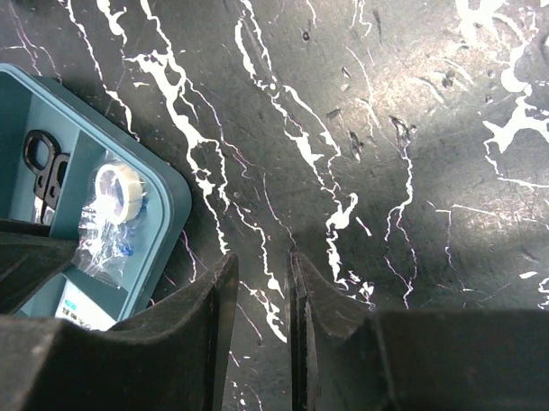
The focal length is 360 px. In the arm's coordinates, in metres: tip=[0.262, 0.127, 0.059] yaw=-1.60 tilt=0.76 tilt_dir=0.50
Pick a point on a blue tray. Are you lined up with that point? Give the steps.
Blue tray: pixel (28, 103)
Where the gripper would land if lowered straight down: (300, 231)
Error right in the image ≈ -0.197 m
Error up in the image ≈ 0.070 m
Image right, in the arm's axes = (cos(yaw), sin(yaw)) = (cos(-1.60), sin(-1.60)) = (-0.029, -1.000)
Image up, in the arm's axes = (-sin(yaw), cos(yaw)) = (1.000, -0.029)
Move = error right · image right + error up · image up = -0.197 · (-0.029, -1.000) + 0.070 · (1.000, -0.029) = (0.076, 0.195) m
New position = tip + move = (0.262, 0.127) + (0.076, 0.195) = (0.338, 0.322) m
Length of the move = √(0.076² + 0.195²) = 0.209 m
Lined up (within 0.02 m)? 0.209 ≥ 0.02, so no
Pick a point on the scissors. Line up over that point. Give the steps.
Scissors: pixel (50, 175)
Where the gripper would land if lowered straight down: (300, 231)
Error right in the image ≈ -0.191 m
Error up in the image ≈ 0.020 m
Image right, in the arm's axes = (cos(yaw), sin(yaw)) = (cos(-1.60), sin(-1.60)) = (-0.029, -1.000)
Image up, in the arm's axes = (-sin(yaw), cos(yaw)) = (1.000, -0.029)
Move = error right · image right + error up · image up = -0.191 · (-0.029, -1.000) + 0.020 · (1.000, -0.029) = (0.026, 0.190) m
New position = tip + move = (0.262, 0.127) + (0.026, 0.190) = (0.288, 0.317) m
Length of the move = √(0.026² + 0.190²) = 0.192 m
Lined up to begin with (within 0.02 m)? 0.192 ≥ 0.02, so no
